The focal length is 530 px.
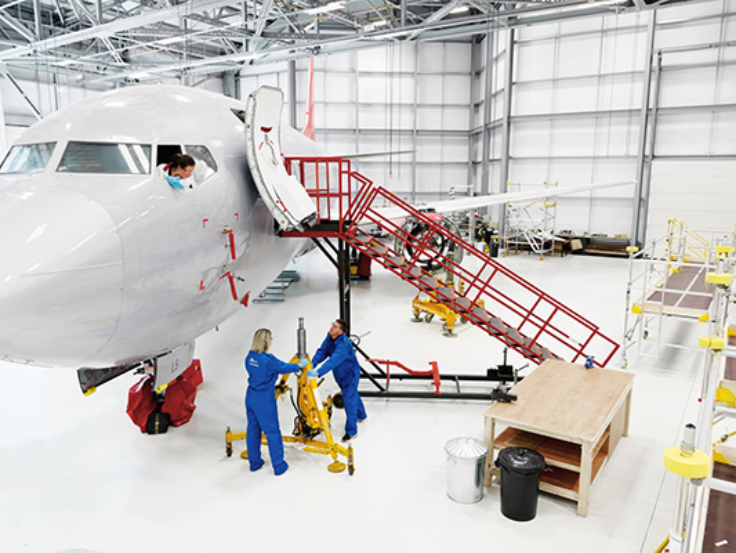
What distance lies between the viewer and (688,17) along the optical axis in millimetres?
24687

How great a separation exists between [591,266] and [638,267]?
214cm

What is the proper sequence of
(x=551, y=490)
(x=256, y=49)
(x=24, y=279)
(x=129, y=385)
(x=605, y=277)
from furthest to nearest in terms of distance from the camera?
(x=256, y=49) > (x=605, y=277) > (x=129, y=385) > (x=551, y=490) > (x=24, y=279)

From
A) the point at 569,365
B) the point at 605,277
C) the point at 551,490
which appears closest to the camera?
the point at 551,490

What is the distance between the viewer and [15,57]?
26054mm

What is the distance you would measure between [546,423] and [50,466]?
692 cm

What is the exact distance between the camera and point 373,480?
729cm

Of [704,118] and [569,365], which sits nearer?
[569,365]

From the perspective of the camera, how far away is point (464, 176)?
1470 inches

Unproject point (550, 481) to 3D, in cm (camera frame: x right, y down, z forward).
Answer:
(236, 265, 682)

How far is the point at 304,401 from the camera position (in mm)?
8076

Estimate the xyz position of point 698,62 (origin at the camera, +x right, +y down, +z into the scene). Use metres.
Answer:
(15.51, -10.02, 24.63)

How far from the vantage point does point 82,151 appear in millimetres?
6503

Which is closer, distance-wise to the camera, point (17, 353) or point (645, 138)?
point (17, 353)

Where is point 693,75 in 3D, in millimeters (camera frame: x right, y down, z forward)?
(15422, -9506, 24802)

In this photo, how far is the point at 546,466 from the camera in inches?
277

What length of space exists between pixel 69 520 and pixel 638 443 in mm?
8043

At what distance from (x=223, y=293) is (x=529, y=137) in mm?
26858

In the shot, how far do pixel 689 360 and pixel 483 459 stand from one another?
781cm

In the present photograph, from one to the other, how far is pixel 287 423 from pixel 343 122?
31.0 m

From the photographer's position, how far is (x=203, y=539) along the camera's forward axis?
6148 mm

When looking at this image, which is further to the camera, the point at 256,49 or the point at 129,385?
the point at 256,49

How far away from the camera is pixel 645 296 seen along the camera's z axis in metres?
12.7
